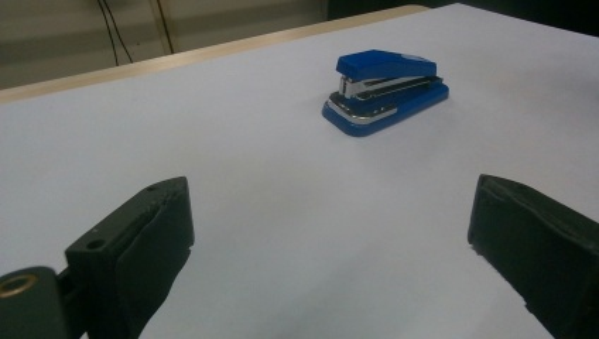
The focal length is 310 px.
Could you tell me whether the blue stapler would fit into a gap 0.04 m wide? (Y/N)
N
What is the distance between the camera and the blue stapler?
0.284 m
